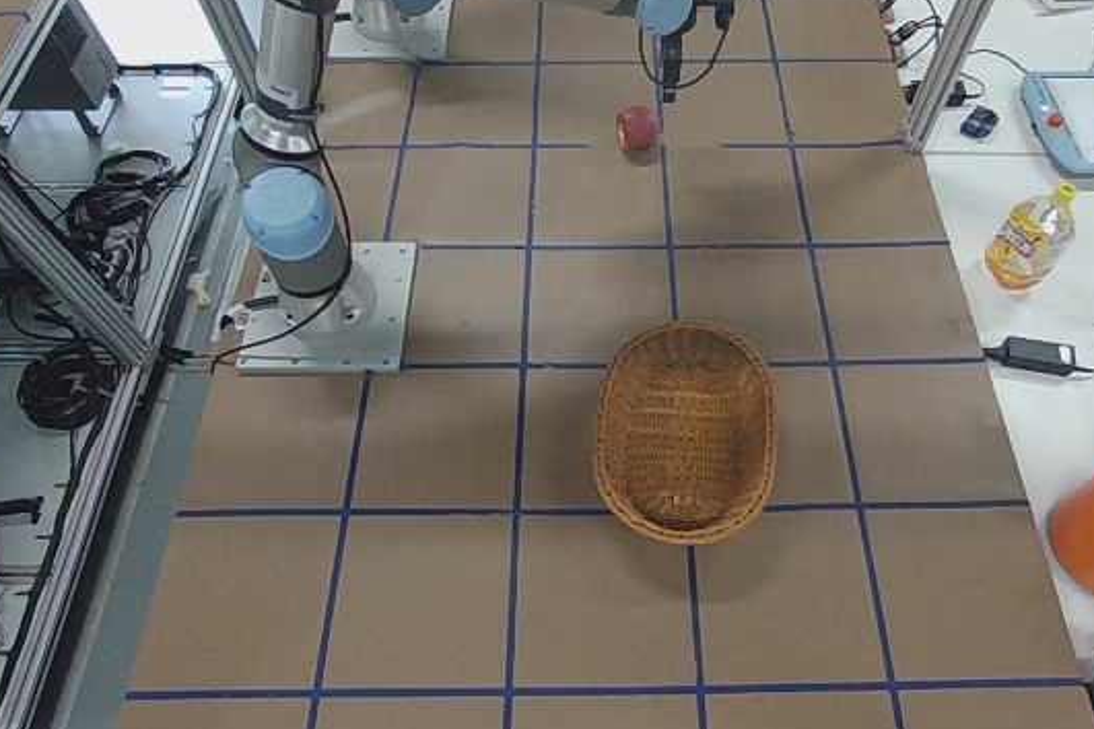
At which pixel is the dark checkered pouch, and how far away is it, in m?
(979, 122), 1.517 m
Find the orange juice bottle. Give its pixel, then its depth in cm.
(1033, 233), 124.0 cm
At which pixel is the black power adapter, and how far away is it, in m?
(1055, 359), 1.253 m
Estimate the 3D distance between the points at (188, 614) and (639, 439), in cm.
64.5
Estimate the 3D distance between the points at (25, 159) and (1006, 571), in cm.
282.7
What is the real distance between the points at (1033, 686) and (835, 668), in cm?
24.2
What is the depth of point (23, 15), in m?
1.580
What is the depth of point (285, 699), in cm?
94.2
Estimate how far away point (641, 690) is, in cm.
94.6
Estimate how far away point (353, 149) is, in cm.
141.0
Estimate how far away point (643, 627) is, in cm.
98.3
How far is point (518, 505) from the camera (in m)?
1.065
